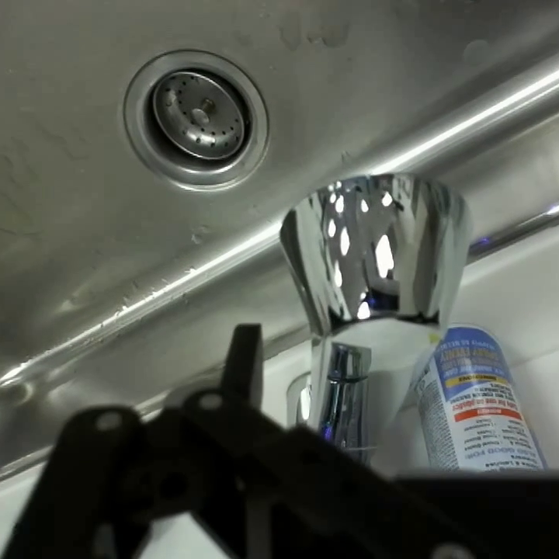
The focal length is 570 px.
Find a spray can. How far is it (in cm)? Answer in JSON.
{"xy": [480, 439], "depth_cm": 34.4}
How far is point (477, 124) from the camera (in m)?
0.405
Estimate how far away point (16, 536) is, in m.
0.081
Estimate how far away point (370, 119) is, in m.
0.455
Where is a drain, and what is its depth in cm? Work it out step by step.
Pixel: (194, 107)
Edge pixels: (124, 120), (266, 120)
Size in the image = 266 - 124 = 142 px
True size ~ 11.3 cm
Distance from the camera = focal length * true size / size in the image = 570 * 11.3 / 142 = 45.4 cm
